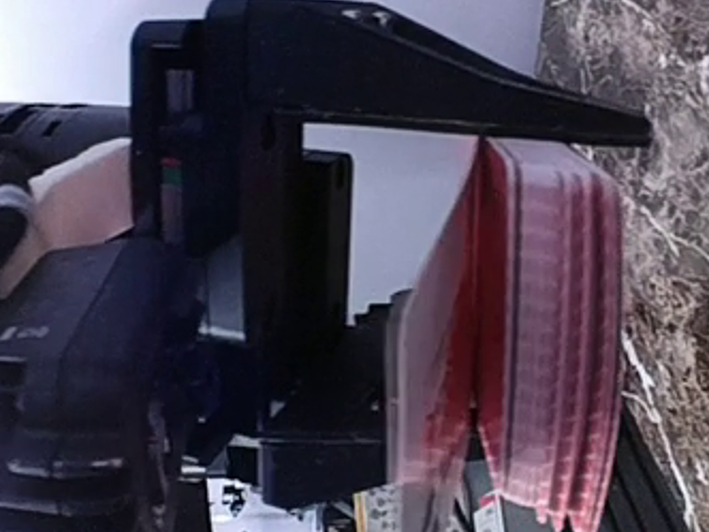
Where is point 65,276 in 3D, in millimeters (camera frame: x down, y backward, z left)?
(2, -96, 40)

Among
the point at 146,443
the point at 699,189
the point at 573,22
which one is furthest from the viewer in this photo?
the point at 573,22

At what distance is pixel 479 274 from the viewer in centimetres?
12.1

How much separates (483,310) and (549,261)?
0.017 m

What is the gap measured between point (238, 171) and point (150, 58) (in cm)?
2.9

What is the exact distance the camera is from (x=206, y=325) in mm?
148

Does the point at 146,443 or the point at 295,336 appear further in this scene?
the point at 295,336

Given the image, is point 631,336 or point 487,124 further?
point 631,336

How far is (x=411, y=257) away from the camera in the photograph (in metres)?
0.701

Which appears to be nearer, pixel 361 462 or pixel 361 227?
pixel 361 462

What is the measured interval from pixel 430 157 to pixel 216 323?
1.720 feet

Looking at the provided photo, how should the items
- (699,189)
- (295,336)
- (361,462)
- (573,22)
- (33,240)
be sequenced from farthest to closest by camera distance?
1. (573,22)
2. (699,189)
3. (295,336)
4. (361,462)
5. (33,240)

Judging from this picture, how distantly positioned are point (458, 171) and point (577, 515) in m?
0.562

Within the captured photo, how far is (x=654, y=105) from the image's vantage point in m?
0.373

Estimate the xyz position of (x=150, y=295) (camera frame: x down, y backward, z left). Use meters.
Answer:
(0.004, -0.094, 0.027)

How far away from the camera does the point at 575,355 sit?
0.358 feet

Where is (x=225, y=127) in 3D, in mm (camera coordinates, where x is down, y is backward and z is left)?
(-26, -135, 24)

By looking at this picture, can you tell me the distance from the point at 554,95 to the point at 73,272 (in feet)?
0.296

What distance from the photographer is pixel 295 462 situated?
154 millimetres

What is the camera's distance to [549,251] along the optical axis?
10.8cm

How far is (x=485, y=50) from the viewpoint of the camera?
0.585m

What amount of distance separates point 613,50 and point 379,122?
1.121 feet

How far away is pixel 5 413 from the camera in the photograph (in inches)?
2.92
